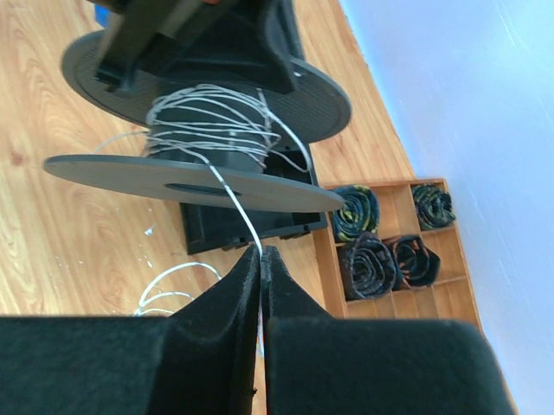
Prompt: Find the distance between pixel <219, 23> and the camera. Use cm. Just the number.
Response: 14.9

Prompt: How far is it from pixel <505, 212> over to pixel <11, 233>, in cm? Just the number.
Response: 68.2

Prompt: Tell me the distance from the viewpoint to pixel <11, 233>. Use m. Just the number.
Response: 0.422

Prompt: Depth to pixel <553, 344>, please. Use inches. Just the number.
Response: 22.8

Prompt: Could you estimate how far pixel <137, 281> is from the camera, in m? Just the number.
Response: 0.465

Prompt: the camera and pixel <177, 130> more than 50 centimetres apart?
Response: No.

